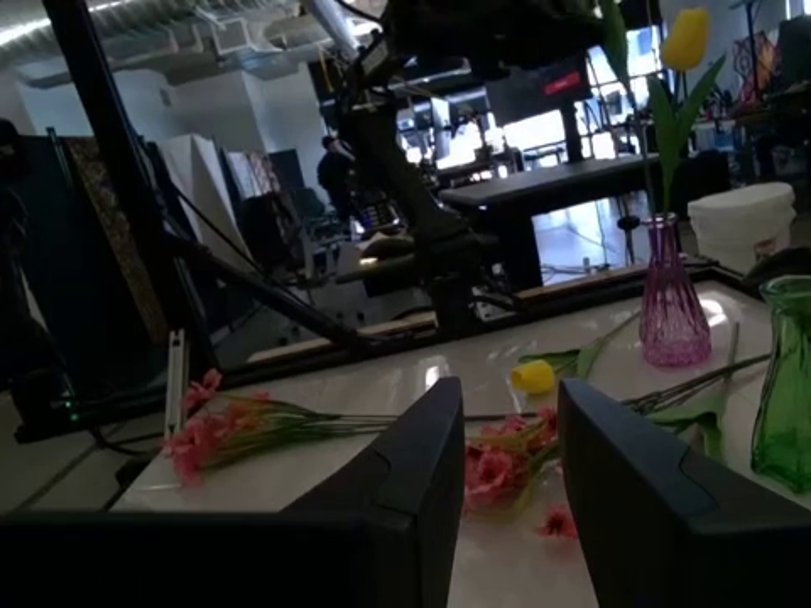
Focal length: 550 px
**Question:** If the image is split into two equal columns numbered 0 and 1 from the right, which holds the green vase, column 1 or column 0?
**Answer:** column 0

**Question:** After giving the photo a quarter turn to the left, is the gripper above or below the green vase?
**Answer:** below

